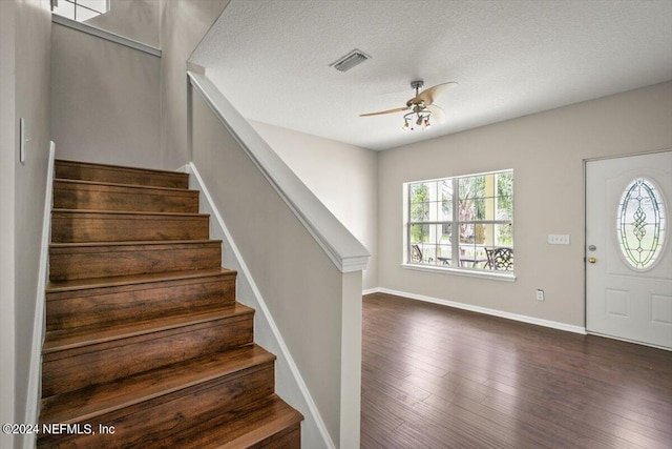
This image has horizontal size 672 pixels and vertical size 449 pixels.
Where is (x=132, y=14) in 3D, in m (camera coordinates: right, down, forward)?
(-2.32, -2.40, 3.56)

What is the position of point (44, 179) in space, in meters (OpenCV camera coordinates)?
(-1.55, -0.24, 1.67)

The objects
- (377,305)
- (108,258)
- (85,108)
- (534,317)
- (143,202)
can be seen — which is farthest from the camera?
(377,305)

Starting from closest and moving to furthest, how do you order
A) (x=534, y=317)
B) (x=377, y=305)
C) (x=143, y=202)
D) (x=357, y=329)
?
(x=357, y=329) < (x=143, y=202) < (x=534, y=317) < (x=377, y=305)

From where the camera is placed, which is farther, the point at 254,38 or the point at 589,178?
the point at 589,178

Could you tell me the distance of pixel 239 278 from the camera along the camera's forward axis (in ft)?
6.40

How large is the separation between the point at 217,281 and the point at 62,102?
8.90ft

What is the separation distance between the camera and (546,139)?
12.7 feet

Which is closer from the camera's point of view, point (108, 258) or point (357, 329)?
point (357, 329)

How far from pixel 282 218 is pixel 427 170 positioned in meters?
4.02

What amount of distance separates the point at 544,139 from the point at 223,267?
405 cm

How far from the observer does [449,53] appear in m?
2.60

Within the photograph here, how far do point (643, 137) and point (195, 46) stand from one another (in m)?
4.44

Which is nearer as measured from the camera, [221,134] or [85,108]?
[221,134]

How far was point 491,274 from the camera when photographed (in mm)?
4348

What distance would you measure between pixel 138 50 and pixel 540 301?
560cm

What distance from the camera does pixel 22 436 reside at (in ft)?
3.04

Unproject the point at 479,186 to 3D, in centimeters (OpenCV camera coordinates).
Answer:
(213, -56, 465)

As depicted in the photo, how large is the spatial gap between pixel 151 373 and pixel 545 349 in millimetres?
3430

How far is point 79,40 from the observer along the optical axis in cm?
312

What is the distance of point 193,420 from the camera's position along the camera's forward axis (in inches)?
52.3

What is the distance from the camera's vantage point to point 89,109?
10.4 feet

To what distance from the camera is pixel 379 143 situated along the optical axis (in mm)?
5398
